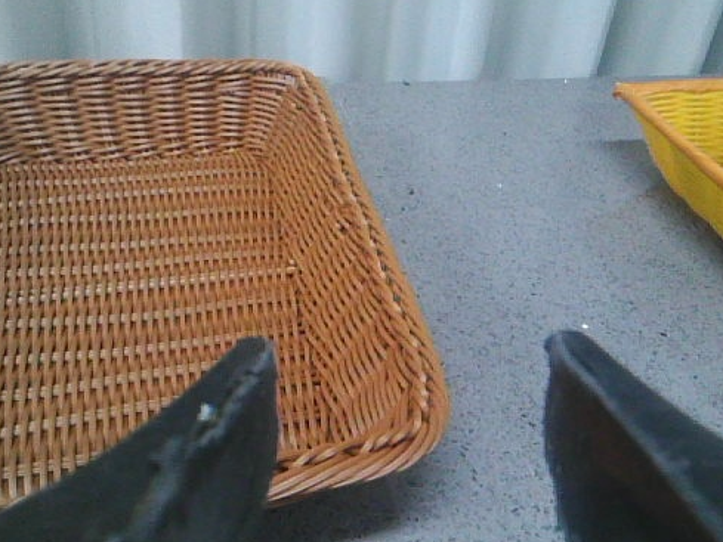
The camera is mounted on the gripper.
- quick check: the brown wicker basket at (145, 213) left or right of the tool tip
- Left
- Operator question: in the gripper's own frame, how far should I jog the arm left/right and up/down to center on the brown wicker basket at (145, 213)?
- Left: 15 cm / down: 8 cm
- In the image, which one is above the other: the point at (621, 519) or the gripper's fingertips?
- The gripper's fingertips
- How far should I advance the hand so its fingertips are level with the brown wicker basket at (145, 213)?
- 31 cm
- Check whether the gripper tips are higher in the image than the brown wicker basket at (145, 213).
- No
